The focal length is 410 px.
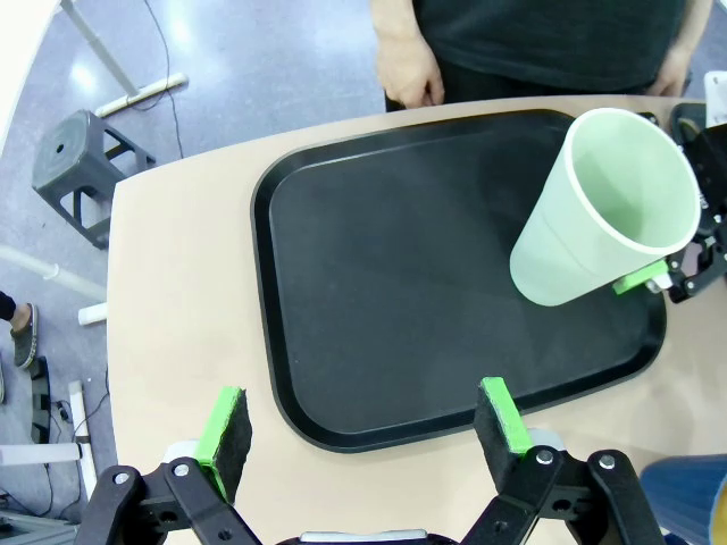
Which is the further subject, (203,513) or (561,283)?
(561,283)

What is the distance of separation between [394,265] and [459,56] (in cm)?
27.6

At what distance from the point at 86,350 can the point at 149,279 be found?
4.046 ft

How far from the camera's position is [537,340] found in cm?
31.3

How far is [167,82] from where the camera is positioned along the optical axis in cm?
152.0

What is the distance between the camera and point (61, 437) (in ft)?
3.832

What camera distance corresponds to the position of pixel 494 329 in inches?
12.54

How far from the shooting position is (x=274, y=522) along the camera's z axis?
0.955 feet

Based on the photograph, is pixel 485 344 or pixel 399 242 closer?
pixel 485 344

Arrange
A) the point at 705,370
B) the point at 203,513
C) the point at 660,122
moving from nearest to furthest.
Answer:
the point at 203,513
the point at 705,370
the point at 660,122

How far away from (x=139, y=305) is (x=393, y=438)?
262 mm

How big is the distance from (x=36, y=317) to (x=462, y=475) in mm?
1739

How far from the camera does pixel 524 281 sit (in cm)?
30.6

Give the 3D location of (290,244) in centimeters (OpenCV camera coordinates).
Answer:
(-6.3, -3.0, 35.2)

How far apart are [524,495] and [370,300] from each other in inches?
10.05

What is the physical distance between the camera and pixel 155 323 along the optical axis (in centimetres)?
34.6

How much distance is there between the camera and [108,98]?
5.296 feet

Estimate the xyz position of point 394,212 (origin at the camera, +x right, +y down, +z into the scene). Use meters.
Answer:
(0.027, -0.058, 0.353)

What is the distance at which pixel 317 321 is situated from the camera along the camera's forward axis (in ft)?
1.087

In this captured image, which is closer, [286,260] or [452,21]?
[286,260]

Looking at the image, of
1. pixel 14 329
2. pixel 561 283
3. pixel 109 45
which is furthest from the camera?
pixel 109 45

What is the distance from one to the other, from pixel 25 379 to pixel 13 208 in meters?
0.888

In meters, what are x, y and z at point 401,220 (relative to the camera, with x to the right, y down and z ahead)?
(0.033, -0.051, 0.351)
